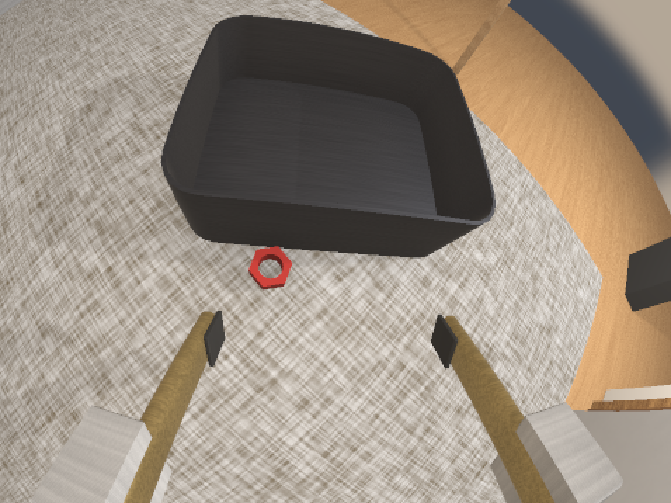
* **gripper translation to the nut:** left by 1.5 inches, up by 0.1 inches, forward by 3.2 inches
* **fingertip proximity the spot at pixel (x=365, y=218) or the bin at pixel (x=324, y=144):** the spot at pixel (x=365, y=218)
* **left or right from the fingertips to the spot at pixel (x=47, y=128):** left
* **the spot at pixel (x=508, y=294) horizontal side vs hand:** right
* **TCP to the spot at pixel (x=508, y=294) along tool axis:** 4.1 inches
